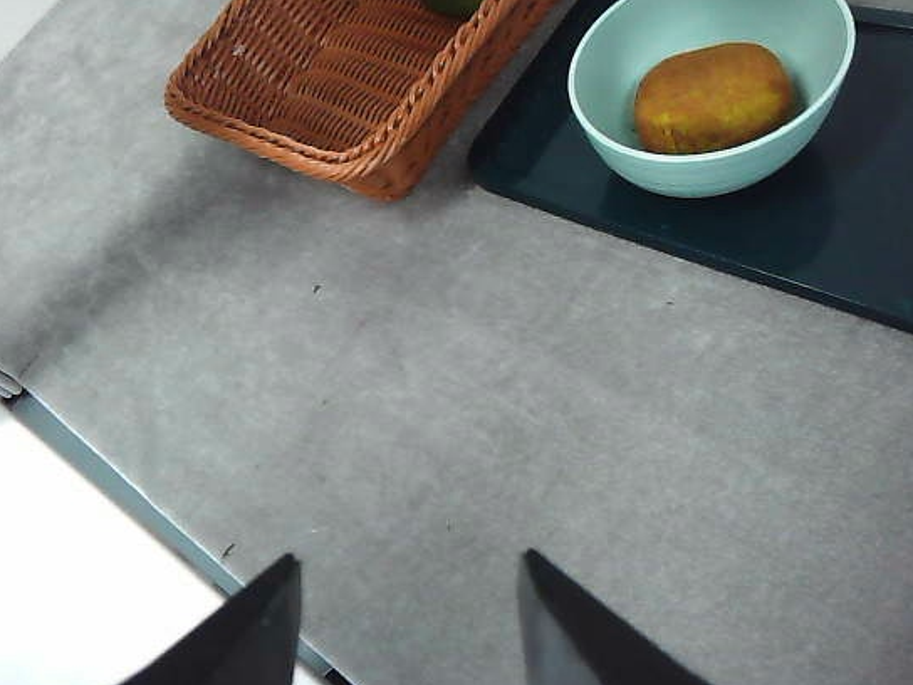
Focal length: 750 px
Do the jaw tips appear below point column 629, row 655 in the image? No.
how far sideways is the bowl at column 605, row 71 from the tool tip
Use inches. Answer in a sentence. It's 3.9 in right.
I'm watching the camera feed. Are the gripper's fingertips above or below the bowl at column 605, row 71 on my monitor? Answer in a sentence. In the image, the gripper's fingertips are below the bowl at column 605, row 71.
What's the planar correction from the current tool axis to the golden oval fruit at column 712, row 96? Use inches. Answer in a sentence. Adjust 5.4 in right and 2.9 in up.
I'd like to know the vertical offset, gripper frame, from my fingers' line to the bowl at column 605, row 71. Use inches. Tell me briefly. 3.4 in up in the tool frame.
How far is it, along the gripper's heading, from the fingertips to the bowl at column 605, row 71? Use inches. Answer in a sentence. I'd say 12.0 in.
